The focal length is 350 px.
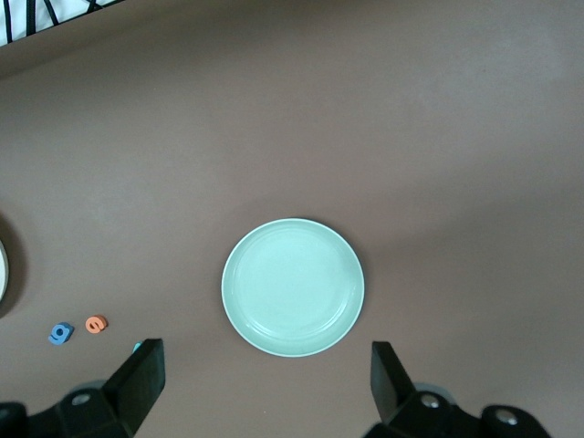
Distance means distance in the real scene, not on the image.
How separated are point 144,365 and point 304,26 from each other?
0.473 meters

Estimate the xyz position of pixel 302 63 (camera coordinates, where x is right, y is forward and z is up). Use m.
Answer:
(0.011, 0.479, 0.214)

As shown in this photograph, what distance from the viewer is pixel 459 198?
0.497 m

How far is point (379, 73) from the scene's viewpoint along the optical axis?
48.0 centimetres

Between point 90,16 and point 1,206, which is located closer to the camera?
point 90,16

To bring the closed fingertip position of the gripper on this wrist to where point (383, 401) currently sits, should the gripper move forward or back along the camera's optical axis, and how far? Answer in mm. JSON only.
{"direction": "back", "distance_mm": 37}

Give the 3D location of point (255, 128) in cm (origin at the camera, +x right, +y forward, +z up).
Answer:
(-5.4, 49.0, 12.8)

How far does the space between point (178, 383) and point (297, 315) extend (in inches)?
8.45

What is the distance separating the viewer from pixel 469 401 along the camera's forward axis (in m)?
0.530

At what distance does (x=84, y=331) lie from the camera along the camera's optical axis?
0.527 meters

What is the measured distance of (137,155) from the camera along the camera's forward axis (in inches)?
19.54

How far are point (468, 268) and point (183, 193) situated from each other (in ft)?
1.388

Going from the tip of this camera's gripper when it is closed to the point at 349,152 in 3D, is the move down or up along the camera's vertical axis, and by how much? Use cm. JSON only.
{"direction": "up", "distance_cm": 15.4}

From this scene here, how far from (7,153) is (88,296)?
23.2cm

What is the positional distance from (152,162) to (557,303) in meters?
0.619

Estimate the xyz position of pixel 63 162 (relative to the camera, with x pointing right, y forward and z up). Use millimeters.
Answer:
(-329, 499, 82)

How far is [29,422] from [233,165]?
16.42 inches

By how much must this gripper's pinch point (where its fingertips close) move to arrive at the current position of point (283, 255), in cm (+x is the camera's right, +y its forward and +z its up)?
(-0.5, 34.2, 1.0)

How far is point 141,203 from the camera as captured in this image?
1.654ft

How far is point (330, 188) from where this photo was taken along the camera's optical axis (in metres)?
0.498

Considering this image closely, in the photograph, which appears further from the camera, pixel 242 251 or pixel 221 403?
pixel 221 403

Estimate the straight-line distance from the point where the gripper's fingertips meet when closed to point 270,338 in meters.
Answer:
0.368

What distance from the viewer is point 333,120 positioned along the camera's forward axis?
19.20 inches

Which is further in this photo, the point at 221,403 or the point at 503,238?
the point at 221,403

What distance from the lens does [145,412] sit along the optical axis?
132 mm
